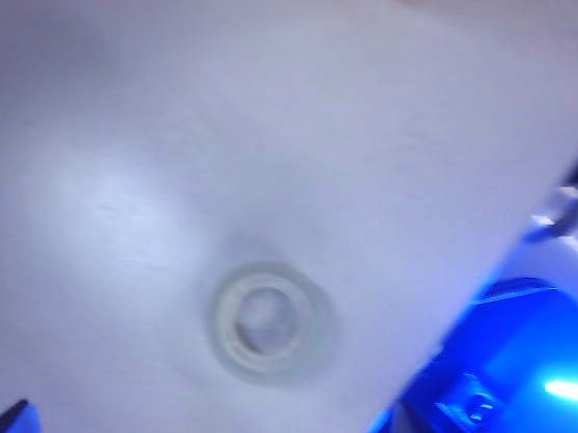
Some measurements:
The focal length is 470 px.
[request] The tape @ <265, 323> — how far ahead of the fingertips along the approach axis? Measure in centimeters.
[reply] 8.5 centimeters in the pointing direction.
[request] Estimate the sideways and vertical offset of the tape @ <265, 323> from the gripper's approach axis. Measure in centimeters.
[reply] Move the gripper 1.1 centimeters to the right and 5.3 centimeters down.
